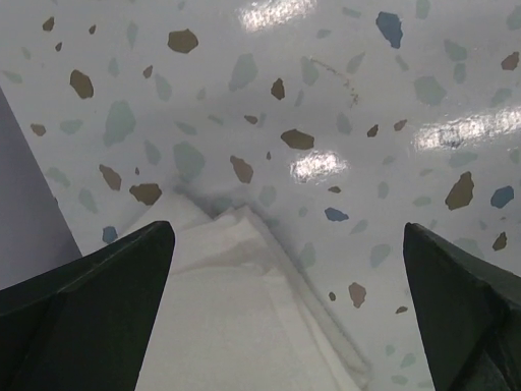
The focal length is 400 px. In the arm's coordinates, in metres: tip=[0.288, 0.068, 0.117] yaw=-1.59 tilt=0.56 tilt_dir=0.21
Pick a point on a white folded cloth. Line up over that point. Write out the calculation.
White folded cloth: pixel (231, 314)
Spot straight below the gripper: (318, 152)
Gap right in the image ≈ -0.053 m
Gap up in the image ≈ -0.105 m
Image right, in the arm's axes = (cos(yaw), sin(yaw)) = (cos(-1.59), sin(-1.59)) = (-0.019, -1.000)
Image up, in the arm's axes = (-sin(yaw), cos(yaw)) = (1.000, -0.019)
Move = gap right × image right + gap up × image up = -0.053 × (-0.019, -1.000) + (-0.105) × (1.000, -0.019) = (-0.104, 0.055) m
New position = tip + move = (0.288, 0.068) + (-0.104, 0.055) = (0.184, 0.123) m
Length of the move = √((-0.104)² + 0.055²) = 0.118 m
Lined up already (within 0.02 m)? 0.118 ≥ 0.02, so no
